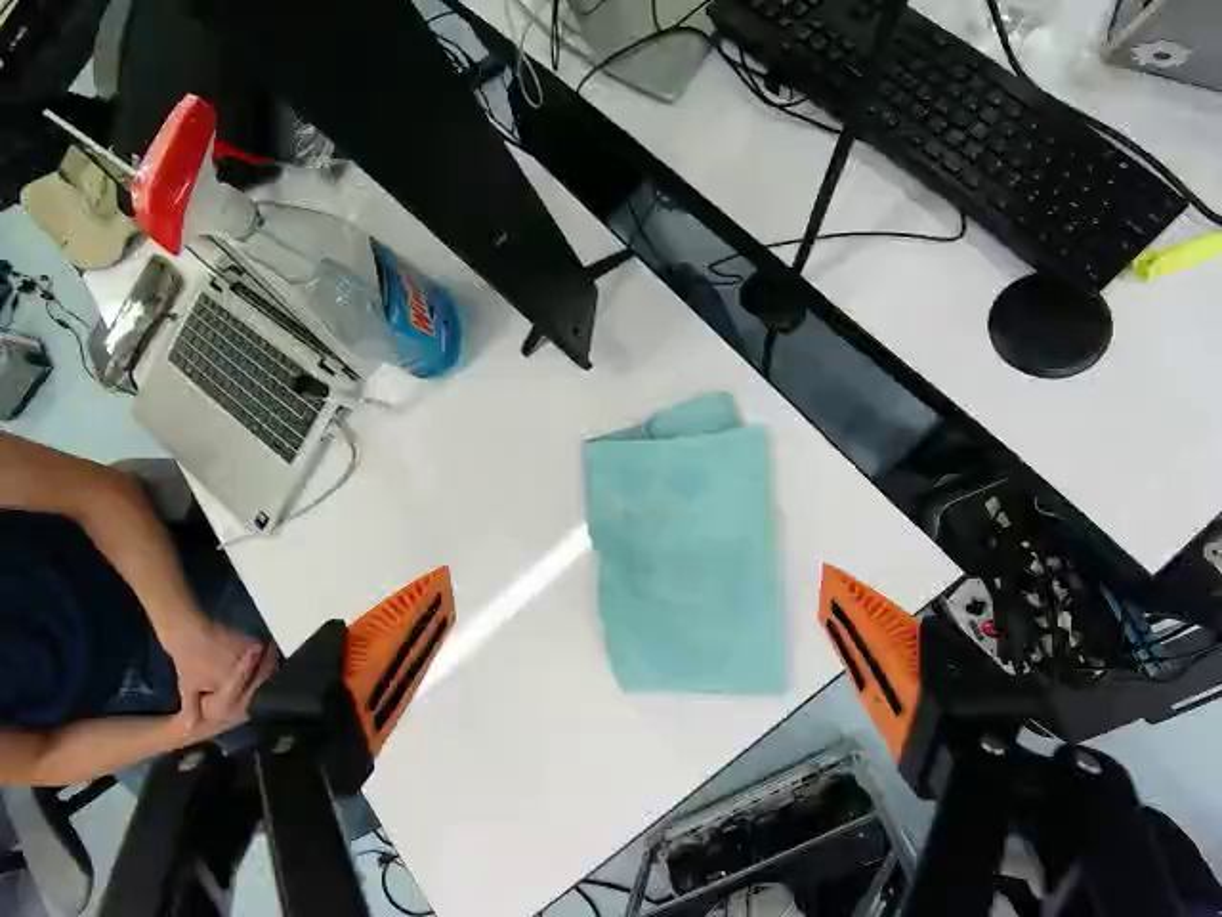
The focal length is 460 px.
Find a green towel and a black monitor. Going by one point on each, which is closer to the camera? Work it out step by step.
Green towel: at (692, 553), depth ≈ 41.1 cm
Black monitor: at (413, 165), depth ≈ 20.0 cm
Depths: 20.0 < 41.1
Answer: black monitor
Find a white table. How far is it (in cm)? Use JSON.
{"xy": [478, 803], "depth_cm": 45.6}
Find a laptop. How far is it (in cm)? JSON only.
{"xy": [247, 394], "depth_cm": 56.9}
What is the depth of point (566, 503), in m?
0.467
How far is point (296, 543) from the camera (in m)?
0.543
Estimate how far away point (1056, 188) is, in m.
0.357
